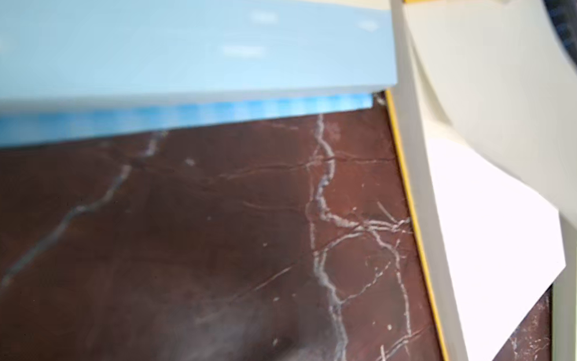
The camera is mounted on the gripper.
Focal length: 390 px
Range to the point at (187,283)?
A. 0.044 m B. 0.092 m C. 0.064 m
B.
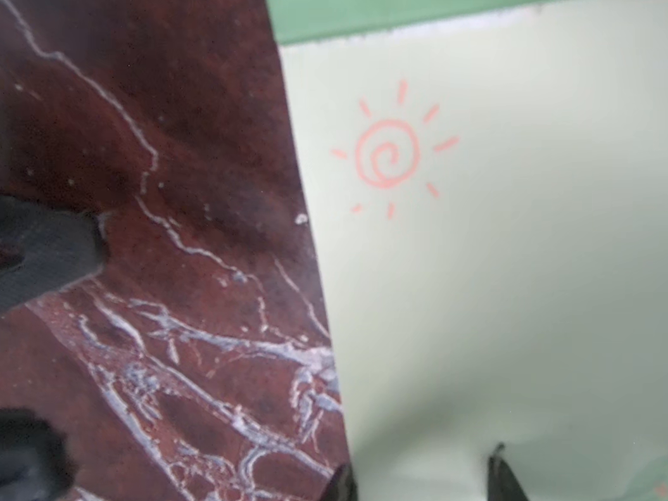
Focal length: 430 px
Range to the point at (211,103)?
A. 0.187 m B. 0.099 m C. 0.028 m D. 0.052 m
B.
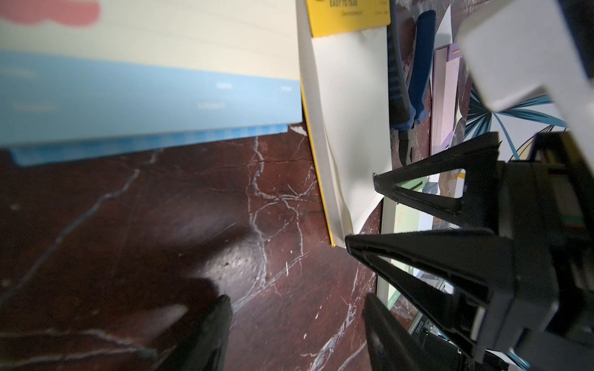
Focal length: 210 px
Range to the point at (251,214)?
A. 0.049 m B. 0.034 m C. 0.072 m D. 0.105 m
D.
